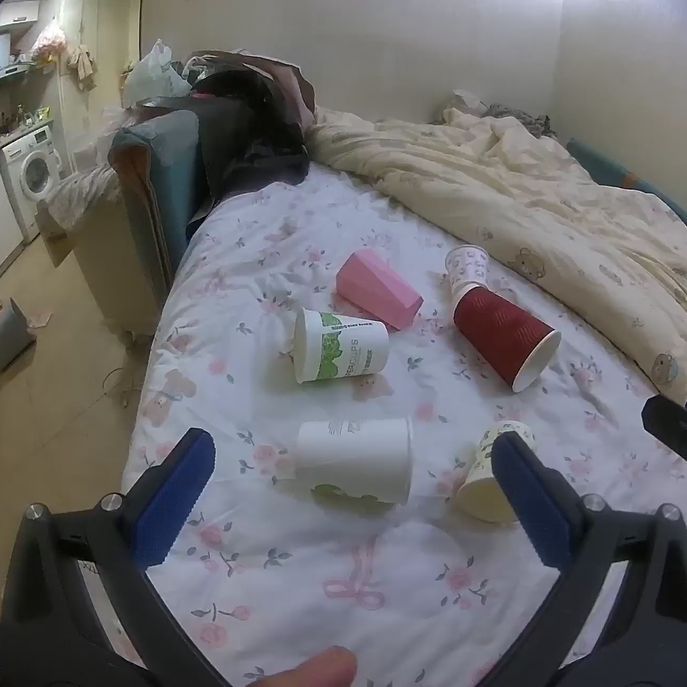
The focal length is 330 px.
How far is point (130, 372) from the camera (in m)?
0.83
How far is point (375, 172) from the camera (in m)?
0.68
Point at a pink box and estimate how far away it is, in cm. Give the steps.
Pixel: (365, 280)
Edge pixels: (343, 265), (417, 310)
Size in pixels = √((417 - 343)² + (310 - 265)²) = 87 px
True size ≈ 10.2 cm
Distance from the camera = focal length · true size / size in pixels = 330 · 10.2 / 87 = 38.7 cm
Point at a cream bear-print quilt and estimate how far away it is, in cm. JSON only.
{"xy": [609, 251], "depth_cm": 48.2}
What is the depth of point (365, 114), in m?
1.21
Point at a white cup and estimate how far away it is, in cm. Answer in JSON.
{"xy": [360, 458], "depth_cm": 21.1}
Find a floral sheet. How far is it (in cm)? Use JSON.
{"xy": [271, 573], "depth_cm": 19.1}
